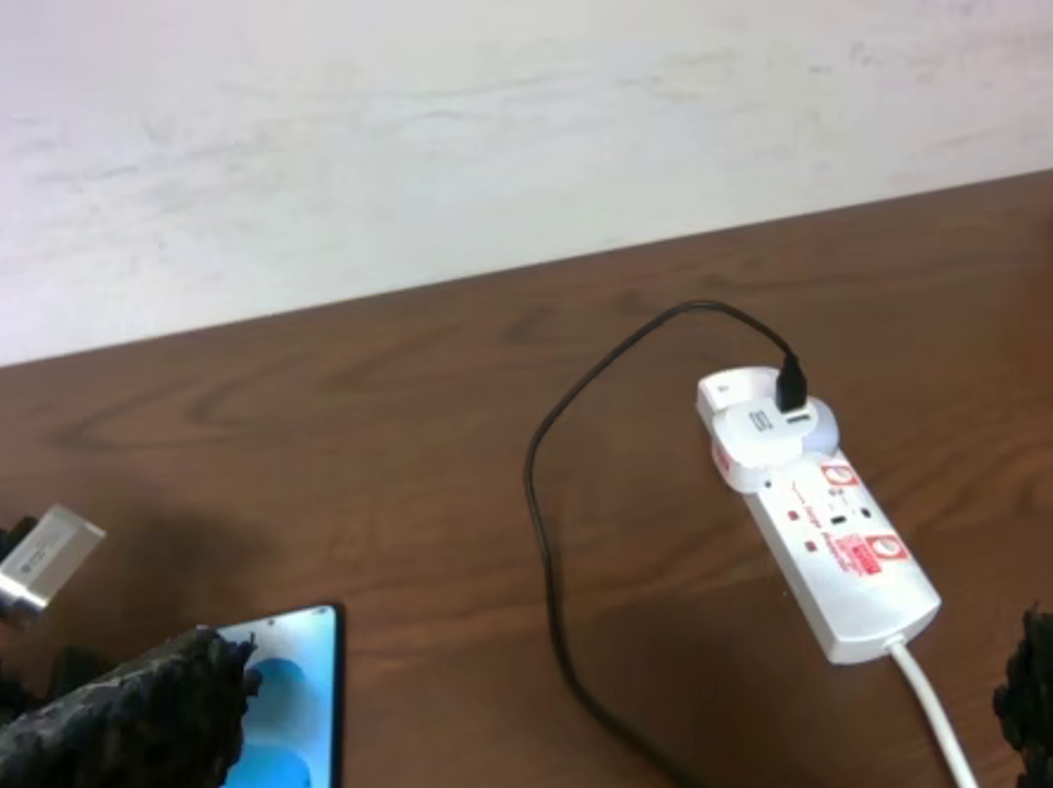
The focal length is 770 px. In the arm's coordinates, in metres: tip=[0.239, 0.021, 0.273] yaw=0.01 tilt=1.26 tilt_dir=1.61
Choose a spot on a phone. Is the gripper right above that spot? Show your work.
Phone: at (285, 777)
Going straight down, the gripper lands: below the image
Gap right in the image: about -0.177 m
Gap up in the image: about 0.105 m
Image right, in the arm's axes = (cos(yaw), sin(yaw)) = (cos(0.01), sin(0.01)) = (1.000, 0.010)
Image up, in the arm's axes = (-sin(yaw), cos(yaw)) = (-0.010, 1.000)
Move = gap right * image right + gap up * image up = -0.177 * (1.000, 0.010) + 0.105 * (-0.010, 1.000) = (-0.178, 0.103) m
Target = tip + move = (0.239, 0.021) + (-0.178, 0.103) = (0.061, 0.124) m
Length of the move = sqrt((-0.178)^2 + 0.103^2) = 0.206 m
Lined up (within 0.02 m)? 0.206 >= 0.02, so no
